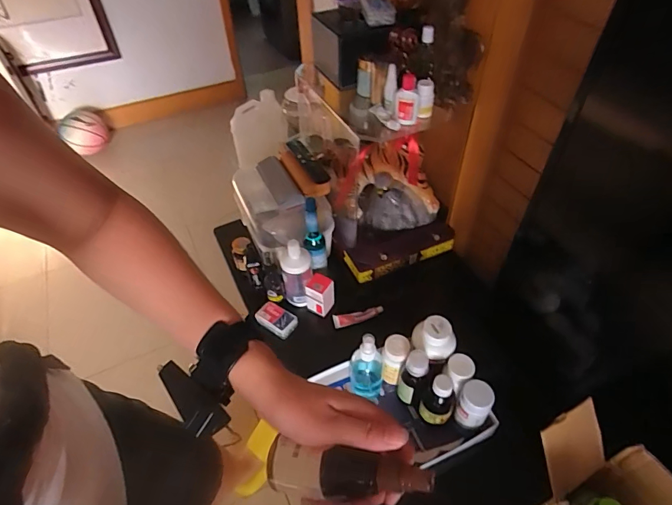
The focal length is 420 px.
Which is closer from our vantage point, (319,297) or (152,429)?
(152,429)

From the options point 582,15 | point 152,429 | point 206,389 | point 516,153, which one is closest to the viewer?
point 206,389

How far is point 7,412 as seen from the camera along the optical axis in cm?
28.2

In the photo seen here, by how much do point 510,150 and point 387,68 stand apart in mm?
271

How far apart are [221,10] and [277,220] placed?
172.3cm

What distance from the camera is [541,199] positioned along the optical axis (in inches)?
39.64

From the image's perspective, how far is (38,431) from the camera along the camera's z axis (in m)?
0.298

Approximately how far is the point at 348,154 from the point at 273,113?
12.41 inches

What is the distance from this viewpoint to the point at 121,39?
2.189 meters

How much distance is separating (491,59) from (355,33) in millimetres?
256

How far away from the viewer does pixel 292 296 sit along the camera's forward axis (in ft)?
2.837

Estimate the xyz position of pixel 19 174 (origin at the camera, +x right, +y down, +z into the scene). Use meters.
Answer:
(-0.196, -0.048, 0.258)

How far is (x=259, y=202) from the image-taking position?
958mm

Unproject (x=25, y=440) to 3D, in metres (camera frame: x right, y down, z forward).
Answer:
(-0.214, 0.130, 0.288)

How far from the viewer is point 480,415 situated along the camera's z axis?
2.122 ft

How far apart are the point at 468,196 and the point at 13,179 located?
33.10 inches

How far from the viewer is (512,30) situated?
0.702 meters

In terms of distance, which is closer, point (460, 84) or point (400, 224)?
point (460, 84)

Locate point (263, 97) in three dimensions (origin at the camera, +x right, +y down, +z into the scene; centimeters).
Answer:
(-19.4, -41.7, 112.5)

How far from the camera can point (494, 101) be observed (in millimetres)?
758

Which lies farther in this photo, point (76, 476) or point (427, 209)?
point (427, 209)

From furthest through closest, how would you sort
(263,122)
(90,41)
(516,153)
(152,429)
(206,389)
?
(90,41) > (263,122) > (516,153) > (152,429) > (206,389)

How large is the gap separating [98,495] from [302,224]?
27.02 inches
